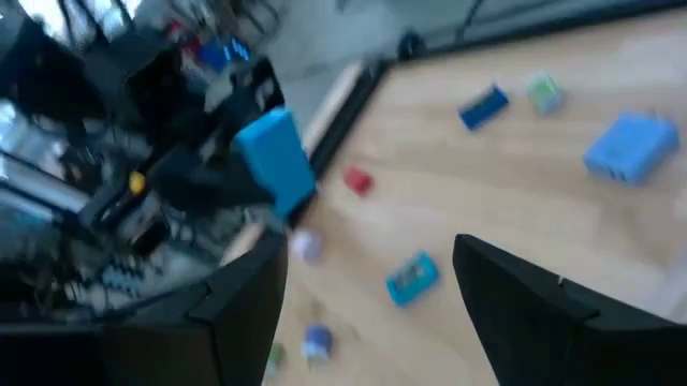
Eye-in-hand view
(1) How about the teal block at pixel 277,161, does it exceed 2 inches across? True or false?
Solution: False
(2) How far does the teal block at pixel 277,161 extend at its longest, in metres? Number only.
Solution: 0.064
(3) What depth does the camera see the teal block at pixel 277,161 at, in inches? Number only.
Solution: 8.6
